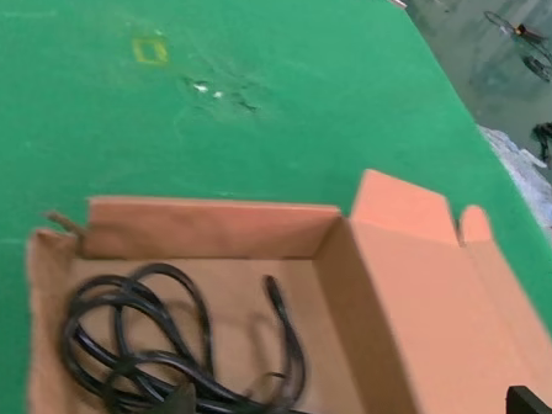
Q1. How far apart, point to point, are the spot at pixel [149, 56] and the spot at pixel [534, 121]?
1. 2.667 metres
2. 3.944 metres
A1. 1.

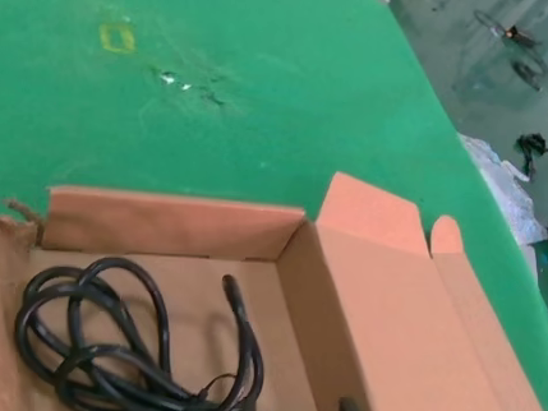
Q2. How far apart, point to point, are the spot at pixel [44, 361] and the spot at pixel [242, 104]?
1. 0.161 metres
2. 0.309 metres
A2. 2.

